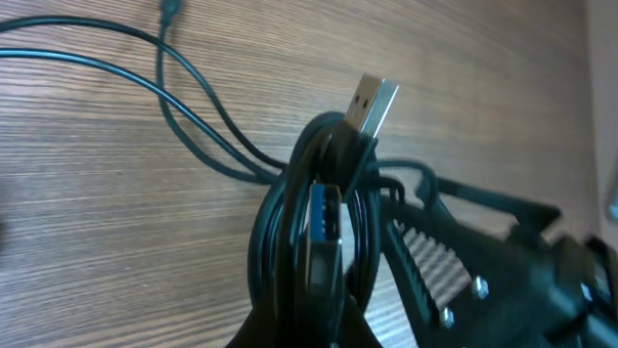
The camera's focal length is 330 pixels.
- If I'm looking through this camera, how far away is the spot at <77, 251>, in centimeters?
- The spot at <77, 251> is at a depth of 18.2 centimeters.
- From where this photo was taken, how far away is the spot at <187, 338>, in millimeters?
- The estimated depth of the spot at <187, 338> from the camera is 214 millimeters.
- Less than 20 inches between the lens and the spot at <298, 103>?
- yep
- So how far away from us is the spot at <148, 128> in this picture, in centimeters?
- The spot at <148, 128> appears at a camera distance of 20.6 centimeters.
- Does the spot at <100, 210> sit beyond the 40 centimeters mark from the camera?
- nope
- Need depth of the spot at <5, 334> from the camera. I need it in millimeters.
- The spot at <5, 334> sits 164 millimeters from the camera.
